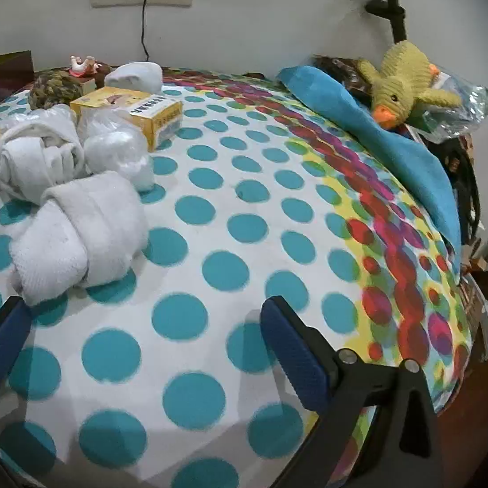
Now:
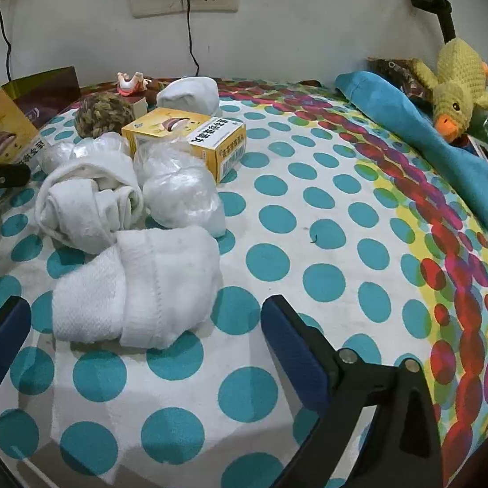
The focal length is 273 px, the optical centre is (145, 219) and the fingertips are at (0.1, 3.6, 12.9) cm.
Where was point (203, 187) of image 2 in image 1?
[135, 144]
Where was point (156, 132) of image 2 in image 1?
[100, 105]
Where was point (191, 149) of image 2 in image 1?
[130, 117]
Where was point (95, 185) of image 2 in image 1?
[42, 142]
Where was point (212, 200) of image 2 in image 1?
[143, 156]
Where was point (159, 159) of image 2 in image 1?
[100, 121]
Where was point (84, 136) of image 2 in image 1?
[36, 108]
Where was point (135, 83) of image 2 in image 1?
[87, 65]
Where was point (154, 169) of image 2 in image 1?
[95, 129]
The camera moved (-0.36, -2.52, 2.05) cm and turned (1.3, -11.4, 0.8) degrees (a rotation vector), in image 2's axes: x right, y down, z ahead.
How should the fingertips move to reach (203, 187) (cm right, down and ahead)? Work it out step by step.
Match in image 1: (135, 144)
Lens distortion: small
Without the rotation = (135, 144) rotated by (-1.3, 11.4, -0.8) degrees = (189, 150)
Parallax in y = 150 - 187 = -37 px
Pixels from centre = 150 - 219 = -69 px
Depth = (focal length · move down - pixels from centre · move ahead) / parallax = (273 · (-2.52) - (-69) · 2.05) / (-37) = (-687.96 - (-141.45)) / (-37) = -546.51 / (-37) = 14.8 cm
Right of the camera = (x - centre x) · depth / focal length = (203 - 145) · 14.8 / 273 = 3.1 cm
Down from the camera = (y - centre y) · depth / focal length = (187 - 219) · 14.8 / 273 = -1.7 cm
Offset = (right, down, depth) - fingertips = (3.1, -1.7, 14.8) - (0.1, 3.6, 12.9) = (3.0, -5.3, 1.9) cm
Between the fingers? no
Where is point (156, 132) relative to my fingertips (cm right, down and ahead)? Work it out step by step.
Match in image 1: (100, 105)
Lens distortion: too large to triangulate
Depth by eye ≈ 19.6 cm
Right of the camera ≈ 0.8 cm
Down from the camera ≈ -6.4 cm
Offset = (right, down, depth) - fingertips = (0.8, -6.4, 19.6) - (0.1, 3.6, 12.9) = (0.7, -10.0, 6.7) cm
Between the fingers? no
